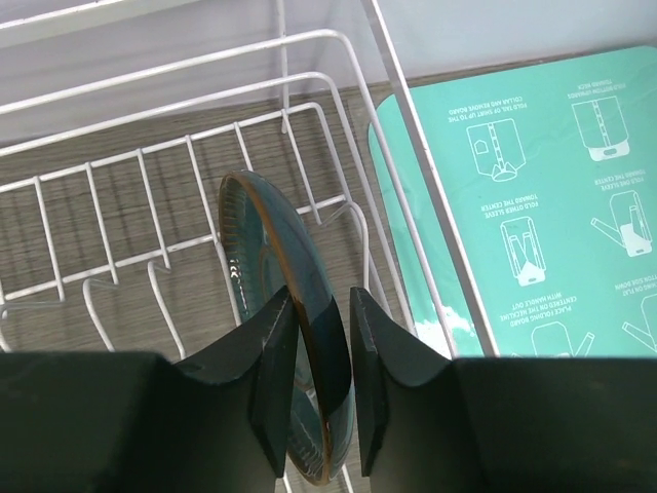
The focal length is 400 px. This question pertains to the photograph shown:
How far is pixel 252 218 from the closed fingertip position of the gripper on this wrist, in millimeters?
79

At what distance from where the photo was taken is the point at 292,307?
12.0 cm

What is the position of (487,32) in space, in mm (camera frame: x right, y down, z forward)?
(95, -129, 241)

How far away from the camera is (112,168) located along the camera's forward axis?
251mm

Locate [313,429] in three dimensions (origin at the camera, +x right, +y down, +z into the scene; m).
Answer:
(-0.007, 0.079, 0.171)

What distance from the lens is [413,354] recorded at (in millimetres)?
83

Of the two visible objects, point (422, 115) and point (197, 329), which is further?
point (422, 115)

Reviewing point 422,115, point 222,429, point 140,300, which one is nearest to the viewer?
point 222,429

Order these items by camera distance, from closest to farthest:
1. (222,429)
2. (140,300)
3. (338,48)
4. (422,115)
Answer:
(222,429), (338,48), (140,300), (422,115)

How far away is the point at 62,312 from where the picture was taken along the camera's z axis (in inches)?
9.44

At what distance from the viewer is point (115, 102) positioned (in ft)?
0.74

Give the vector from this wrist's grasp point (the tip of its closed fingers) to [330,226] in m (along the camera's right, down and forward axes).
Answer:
(0.003, -0.030, 0.109)

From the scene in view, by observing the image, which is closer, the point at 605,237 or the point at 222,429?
the point at 222,429

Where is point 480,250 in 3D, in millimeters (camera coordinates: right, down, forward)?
(99, 3, 264)

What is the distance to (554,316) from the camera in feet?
0.86

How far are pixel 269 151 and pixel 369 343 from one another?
19.5cm

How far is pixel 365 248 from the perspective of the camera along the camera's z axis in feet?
0.85

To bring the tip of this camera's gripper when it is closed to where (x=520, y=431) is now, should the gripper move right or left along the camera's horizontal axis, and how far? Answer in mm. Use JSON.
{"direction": "right", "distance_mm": 17}

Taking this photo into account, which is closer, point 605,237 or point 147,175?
point 147,175

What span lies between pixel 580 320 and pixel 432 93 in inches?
7.13

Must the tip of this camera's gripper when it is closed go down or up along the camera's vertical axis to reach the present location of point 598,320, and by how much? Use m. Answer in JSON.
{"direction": "down", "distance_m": 0.032}

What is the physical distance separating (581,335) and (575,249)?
5.7cm

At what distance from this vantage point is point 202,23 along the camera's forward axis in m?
0.18

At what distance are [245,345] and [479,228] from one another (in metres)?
0.22

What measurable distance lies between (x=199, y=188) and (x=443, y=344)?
184 millimetres

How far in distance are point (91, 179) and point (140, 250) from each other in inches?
2.12

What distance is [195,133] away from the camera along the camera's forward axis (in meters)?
0.26
